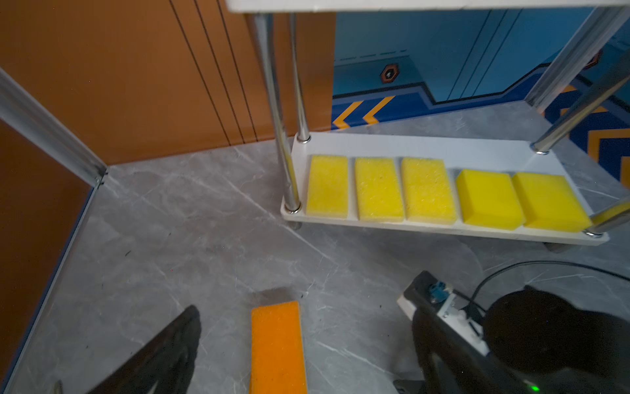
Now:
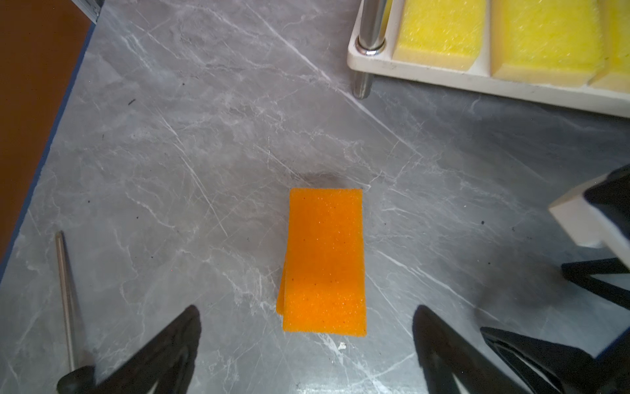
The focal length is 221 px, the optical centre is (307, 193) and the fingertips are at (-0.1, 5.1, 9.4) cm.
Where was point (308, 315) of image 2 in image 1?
out of view
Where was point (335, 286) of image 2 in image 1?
[285, 378]
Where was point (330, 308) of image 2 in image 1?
out of view
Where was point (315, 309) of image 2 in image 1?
out of view
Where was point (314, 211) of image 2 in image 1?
[268, 323]
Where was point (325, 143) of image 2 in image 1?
[275, 265]
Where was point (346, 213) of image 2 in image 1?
[289, 320]
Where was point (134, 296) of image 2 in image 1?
out of view
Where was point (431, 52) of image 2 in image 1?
[324, 212]
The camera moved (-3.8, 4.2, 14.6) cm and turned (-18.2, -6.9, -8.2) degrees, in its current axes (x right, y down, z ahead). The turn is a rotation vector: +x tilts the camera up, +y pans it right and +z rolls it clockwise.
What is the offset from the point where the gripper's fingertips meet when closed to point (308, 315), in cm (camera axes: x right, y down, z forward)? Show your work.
Match in image 1: out of view, so can't triangulate
Depth ≈ 18.2 cm
Right of the camera ≈ 0.1 cm
Down from the camera ≈ 9.4 cm
Offset = (right, down, depth) − fingertips = (0.1, 9.4, 18.2) − (-0.1, 5.1, 9.4) = (0.2, 4.3, 8.8) cm
Would closing now pinch that exact spot? no
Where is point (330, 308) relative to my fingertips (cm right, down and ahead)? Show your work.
Match in image 1: out of view, so can't triangulate
Depth ≈ 18.3 cm
Right of the camera ≈ 1.9 cm
Down from the camera ≈ 8.9 cm
Offset = (right, down, depth) − fingertips = (1.9, 8.9, 18.3) − (-0.1, 5.1, 9.4) = (2.0, 3.8, 8.9) cm
Would closing now pinch that exact spot? no
